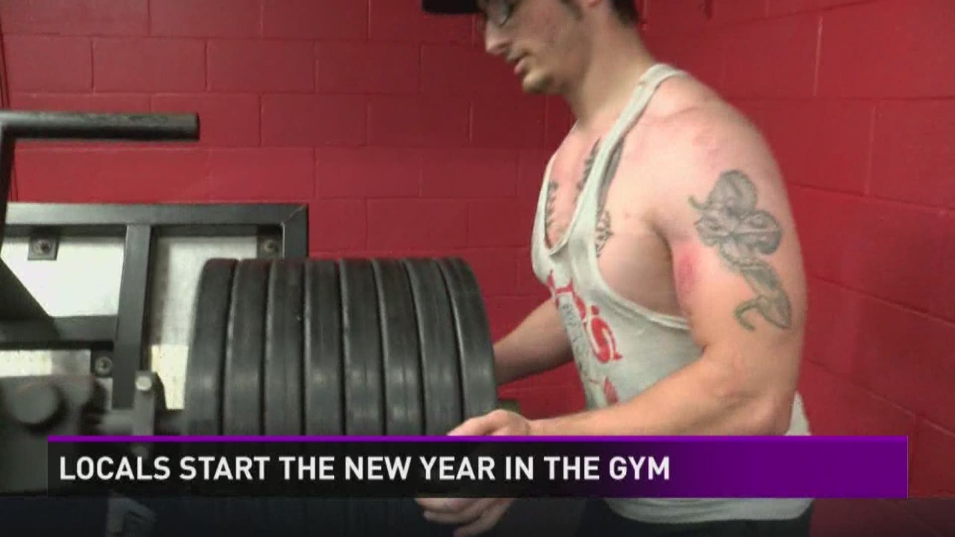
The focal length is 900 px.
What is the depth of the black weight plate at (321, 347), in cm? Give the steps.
Edges: (323, 259), (323, 434)
Physical size ≈ 16.1 cm
Size in the image = 434 - 259 = 175 px
Distance from the camera = focal length · physical size / size in the image = 900 · 16.1 / 175 = 82.8 cm
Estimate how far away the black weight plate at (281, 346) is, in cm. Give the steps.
Edges: (283, 259), (282, 434)
Physical size ≈ 16.0 cm
Size in the image = √((283 - 282)² + (434 - 259)²) = 175 px
Distance from the camera = focal length · physical size / size in the image = 900 · 16.0 / 175 = 82.3 cm
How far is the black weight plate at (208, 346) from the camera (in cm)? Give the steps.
Edges: (217, 258), (200, 434)
Physical size ≈ 16.0 cm
Size in the image = √((217 - 200)² + (434 - 258)²) = 177 px
Distance from the camera = focal length · physical size / size in the image = 900 · 16.0 / 177 = 81.4 cm
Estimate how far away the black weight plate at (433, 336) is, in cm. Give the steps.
Edges: (425, 258), (445, 432)
Physical size ≈ 16.6 cm
Size in the image = √((445 - 425)² + (432 - 258)²) = 175 px
Distance from the camera = focal length · physical size / size in the image = 900 · 16.6 / 175 = 85.4 cm
